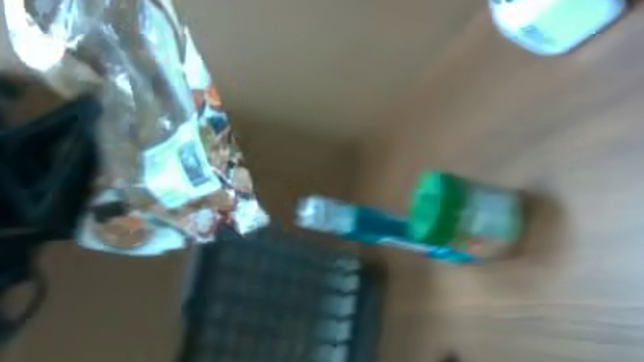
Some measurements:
**Question:** Which way should the camera turn, left or right, for the green jar at (468, 214) to still be visible after whatever is at the centre of the current view has left the frame?
**Answer:** right

**Question:** Working leftmost-first in the camera view, which should be grasped before the other, the white label at (180, 172) or the green jar at (468, 214)?
**Answer:** the white label

**Question:** If someone accidentally deleted half the image and the white label at (180, 172) vanished, which half went, right or left?
**Answer:** left

